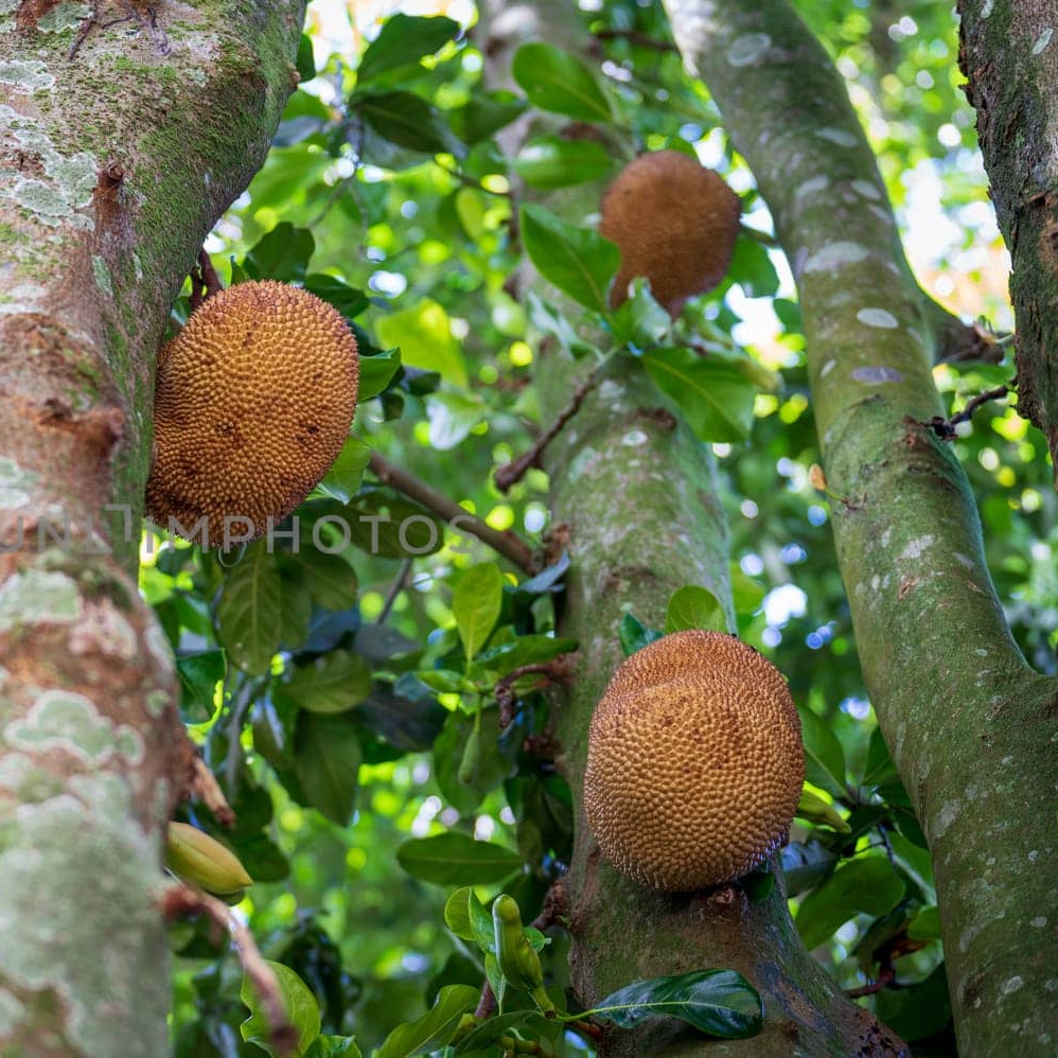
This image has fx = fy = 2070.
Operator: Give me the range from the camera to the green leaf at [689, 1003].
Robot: Estimated at 190.9 cm.
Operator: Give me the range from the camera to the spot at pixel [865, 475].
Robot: Estimated at 237.0 cm.
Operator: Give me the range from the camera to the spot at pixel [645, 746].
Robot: Estimated at 199.3 cm.
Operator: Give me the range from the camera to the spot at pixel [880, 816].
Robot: Estimated at 241.9 cm.
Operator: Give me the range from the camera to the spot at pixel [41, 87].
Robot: Estimated at 185.5 cm.
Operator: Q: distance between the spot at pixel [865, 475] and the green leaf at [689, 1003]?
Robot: That's roughly 74.4 cm.
